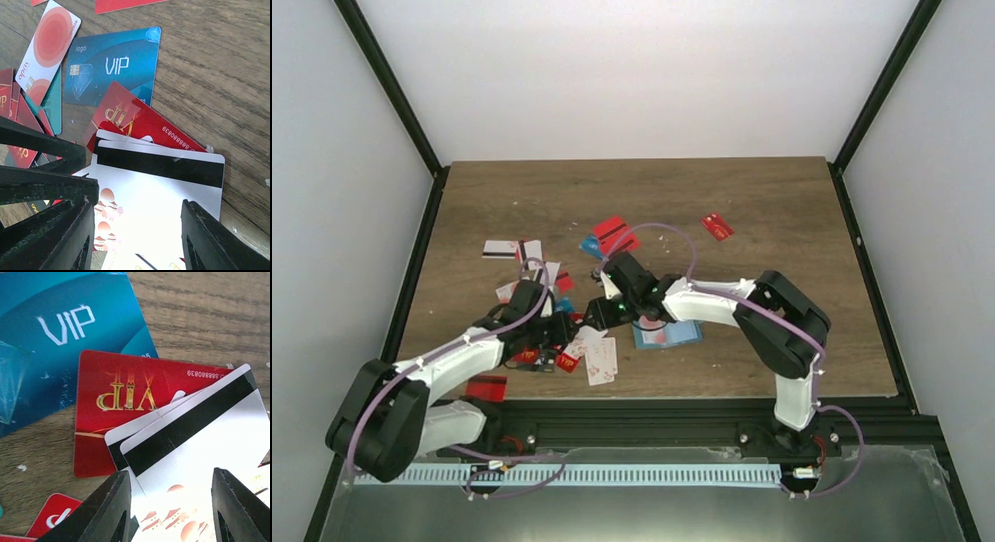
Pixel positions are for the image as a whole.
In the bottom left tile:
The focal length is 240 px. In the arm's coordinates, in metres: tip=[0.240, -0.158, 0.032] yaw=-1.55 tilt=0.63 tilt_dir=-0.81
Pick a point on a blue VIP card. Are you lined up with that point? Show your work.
Blue VIP card: pixel (45, 339)
Going straight down, the gripper lands at: (150, 469)
Error right in the picture ~ -0.044 m
Error up in the picture ~ 0.057 m
Picture right, in the arm's axes = (cos(yaw), sin(yaw)) = (cos(-1.55), sin(-1.55)) = (0.021, -1.000)
Picture up, in the arm's axes = (-sin(yaw), cos(yaw)) = (1.000, 0.021)
Move = error right * picture right + error up * picture up = -0.044 * (0.021, -1.000) + 0.057 * (1.000, 0.021) = (0.056, 0.045) m
Target = tip + move = (0.240, -0.158) + (0.056, 0.045) = (0.296, -0.113) m
Distance to move = sqrt(0.056**2 + 0.045**2) = 0.072 m
Lined up (within 0.02 m)? 0.072 >= 0.02, so no
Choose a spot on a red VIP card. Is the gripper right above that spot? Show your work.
Red VIP card: pixel (113, 401)
Going straight down, the gripper lands at: (150, 469)
Error right in the picture ~ -0.017 m
Error up in the picture ~ 0.032 m
Picture right, in the arm's axes = (cos(yaw), sin(yaw)) = (cos(-1.55), sin(-1.55)) = (0.021, -1.000)
Picture up, in the arm's axes = (-sin(yaw), cos(yaw)) = (1.000, 0.021)
Move = error right * picture right + error up * picture up = -0.017 * (0.021, -1.000) + 0.032 * (1.000, 0.021) = (0.032, 0.018) m
Target = tip + move = (0.240, -0.158) + (0.032, 0.018) = (0.272, -0.140) m
Distance to move = sqrt(0.032**2 + 0.018**2) = 0.037 m
Lined up (within 0.02 m)? 0.037 >= 0.02, so no
